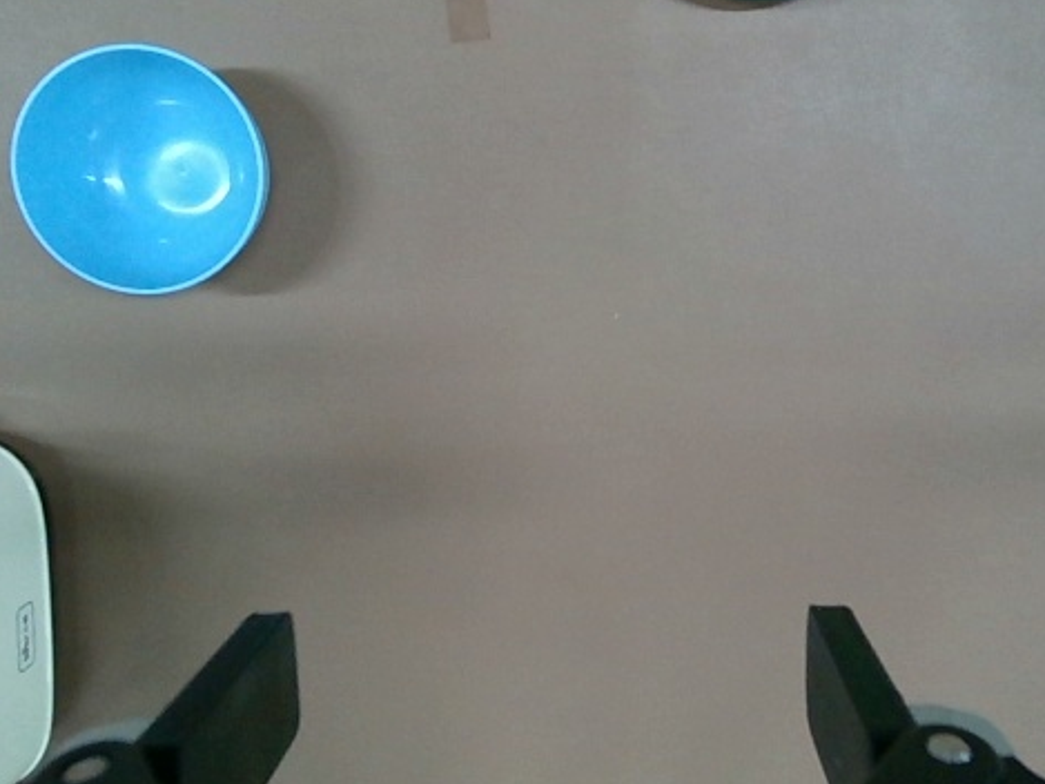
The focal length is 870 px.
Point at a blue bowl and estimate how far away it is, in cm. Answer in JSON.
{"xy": [137, 154], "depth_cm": 50.3}
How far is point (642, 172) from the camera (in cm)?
52.8
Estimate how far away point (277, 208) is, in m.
0.524
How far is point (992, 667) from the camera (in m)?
0.579
